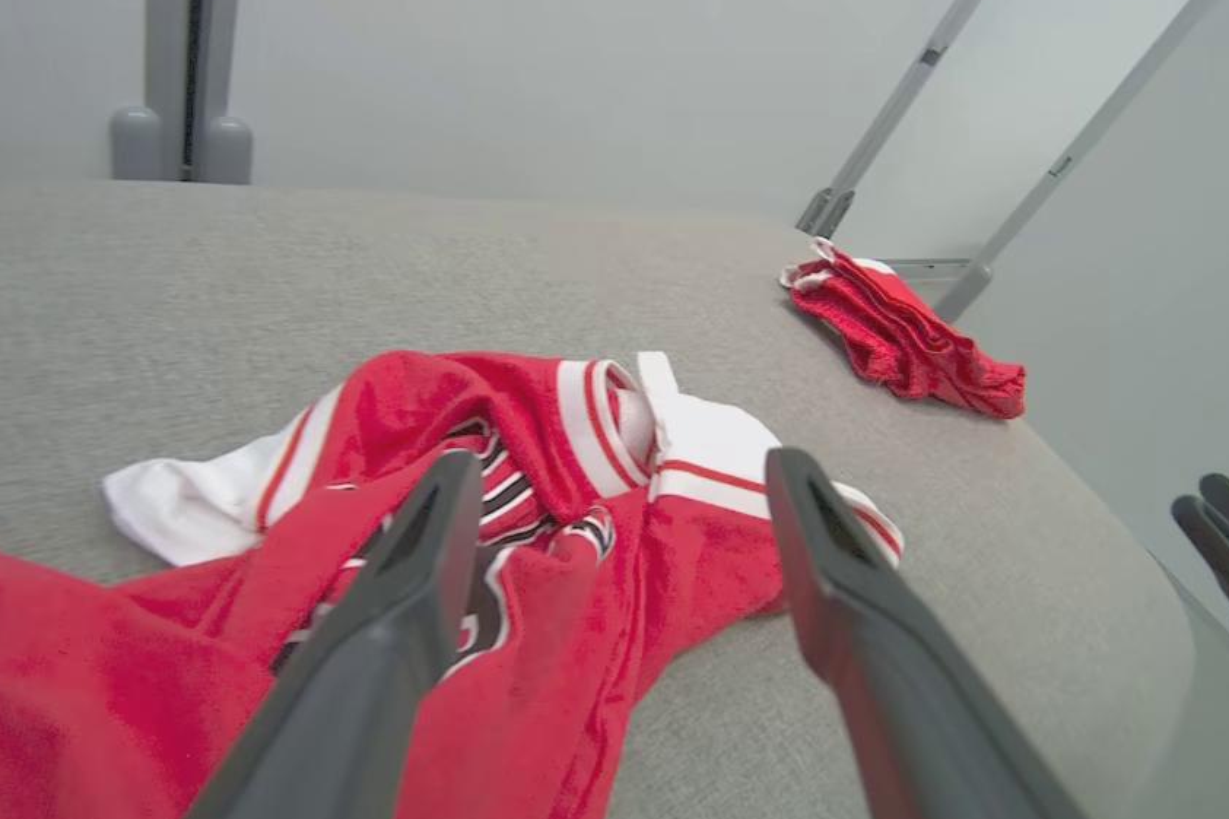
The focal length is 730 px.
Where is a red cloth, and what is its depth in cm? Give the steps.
Location: (911, 354)
Opposite edges: (875, 380), (929, 307)
Span in pixels = √((929 - 875)² + (380 - 307)²) = 91 px
True span ≈ 5.9 cm
Distance from the camera = focal length · true span / span in pixels = 730 · 5.9 / 91 = 47.3 cm
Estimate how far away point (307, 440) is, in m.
0.235
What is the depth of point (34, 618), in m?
0.158
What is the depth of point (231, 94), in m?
0.622
